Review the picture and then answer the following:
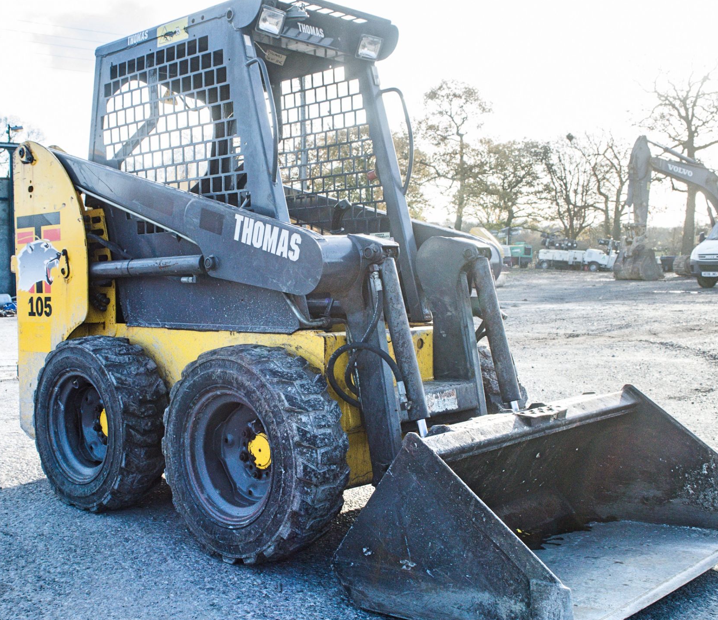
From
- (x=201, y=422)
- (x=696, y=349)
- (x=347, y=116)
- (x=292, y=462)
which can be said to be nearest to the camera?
(x=292, y=462)

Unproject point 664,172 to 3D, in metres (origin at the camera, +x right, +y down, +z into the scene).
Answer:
(11.38, -5.15, 29.15)

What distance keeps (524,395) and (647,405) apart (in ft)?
2.28

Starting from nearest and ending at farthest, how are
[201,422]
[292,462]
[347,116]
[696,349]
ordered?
1. [292,462]
2. [201,422]
3. [347,116]
4. [696,349]

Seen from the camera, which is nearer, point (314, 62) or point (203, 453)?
point (203, 453)

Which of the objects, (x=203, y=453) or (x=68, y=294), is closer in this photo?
(x=203, y=453)

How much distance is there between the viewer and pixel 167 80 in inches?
184

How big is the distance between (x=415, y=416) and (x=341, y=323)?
0.64m

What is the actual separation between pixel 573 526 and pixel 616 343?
8516mm

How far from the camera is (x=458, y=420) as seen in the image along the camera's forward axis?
414cm

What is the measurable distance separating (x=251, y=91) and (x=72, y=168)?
1517 millimetres

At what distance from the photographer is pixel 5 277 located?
2583 cm

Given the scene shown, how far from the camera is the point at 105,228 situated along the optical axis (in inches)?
196

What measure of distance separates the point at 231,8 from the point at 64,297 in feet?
6.94

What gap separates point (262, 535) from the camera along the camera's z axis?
11.3 ft

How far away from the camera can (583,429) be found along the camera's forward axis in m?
3.92

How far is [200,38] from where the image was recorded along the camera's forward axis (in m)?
4.40

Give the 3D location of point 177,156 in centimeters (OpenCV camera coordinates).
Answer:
(-106, -90, 466)

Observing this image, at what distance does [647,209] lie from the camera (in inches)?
1154

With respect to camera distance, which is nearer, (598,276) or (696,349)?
(696,349)

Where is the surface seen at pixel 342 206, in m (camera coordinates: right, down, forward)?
(-0.10, -0.63, 4.84)

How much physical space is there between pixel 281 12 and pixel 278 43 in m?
0.45

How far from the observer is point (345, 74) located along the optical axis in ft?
16.3
